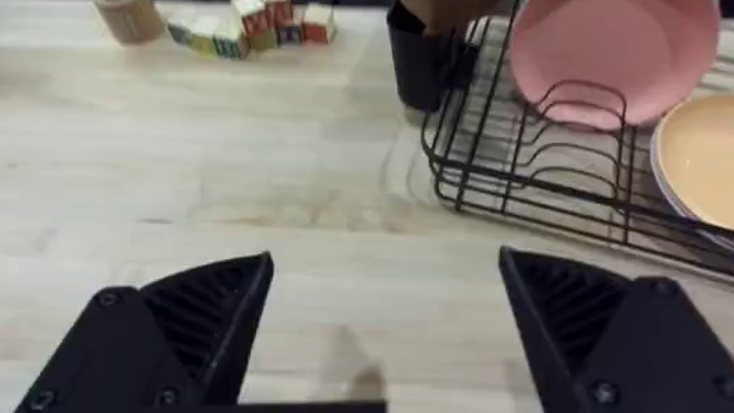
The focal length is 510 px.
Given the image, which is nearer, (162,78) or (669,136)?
(669,136)

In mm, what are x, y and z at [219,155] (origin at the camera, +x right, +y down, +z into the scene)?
(-152, -52, 525)

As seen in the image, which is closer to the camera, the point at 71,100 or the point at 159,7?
the point at 71,100

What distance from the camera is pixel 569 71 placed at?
19.68 inches

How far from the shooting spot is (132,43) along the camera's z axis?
61.7 cm

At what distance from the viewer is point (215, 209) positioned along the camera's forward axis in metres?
0.492

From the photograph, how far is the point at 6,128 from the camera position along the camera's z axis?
21.84 inches

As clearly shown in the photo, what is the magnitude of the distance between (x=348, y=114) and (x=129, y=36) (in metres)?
0.285

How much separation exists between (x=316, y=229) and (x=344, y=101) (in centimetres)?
16.0

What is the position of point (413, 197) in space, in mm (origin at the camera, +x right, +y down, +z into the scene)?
(45, -9, 493)

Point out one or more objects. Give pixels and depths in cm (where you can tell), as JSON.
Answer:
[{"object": "pink plate", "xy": [615, 40], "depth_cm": 47.4}, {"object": "black wire rack", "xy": [553, 179]}, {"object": "dark cup", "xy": [421, 54], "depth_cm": 43.9}]

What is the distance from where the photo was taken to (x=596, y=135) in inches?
20.56

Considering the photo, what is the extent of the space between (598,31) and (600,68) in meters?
0.036

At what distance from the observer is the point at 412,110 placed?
0.550m

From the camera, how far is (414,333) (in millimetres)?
427

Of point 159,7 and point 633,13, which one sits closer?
point 633,13

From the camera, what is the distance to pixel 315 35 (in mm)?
600

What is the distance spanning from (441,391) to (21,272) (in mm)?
388
